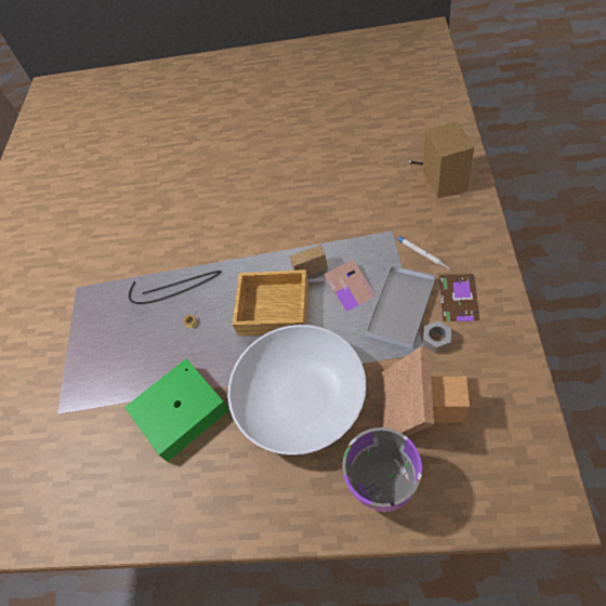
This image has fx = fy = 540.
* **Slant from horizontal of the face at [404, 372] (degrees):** 57
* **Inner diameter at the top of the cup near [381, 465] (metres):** 0.087
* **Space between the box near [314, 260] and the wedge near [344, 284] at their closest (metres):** 0.018
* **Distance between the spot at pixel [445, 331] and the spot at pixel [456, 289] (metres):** 0.090
